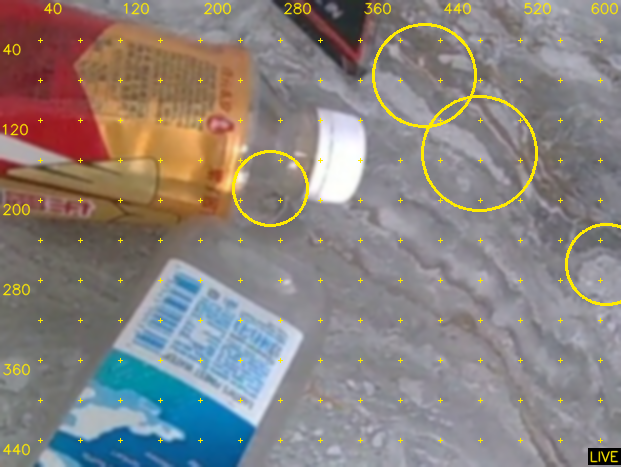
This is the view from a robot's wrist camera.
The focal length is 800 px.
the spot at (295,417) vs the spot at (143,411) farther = The spot at (295,417).
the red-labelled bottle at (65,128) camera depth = 21.2 centimeters.
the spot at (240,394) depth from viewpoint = 20.2 centimeters.
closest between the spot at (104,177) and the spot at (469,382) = The spot at (104,177).
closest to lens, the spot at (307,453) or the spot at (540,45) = The spot at (307,453).
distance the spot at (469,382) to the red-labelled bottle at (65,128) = 16.0 centimeters.
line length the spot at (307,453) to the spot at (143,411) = 7.9 centimeters.
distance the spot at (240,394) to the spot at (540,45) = 23.1 centimeters.
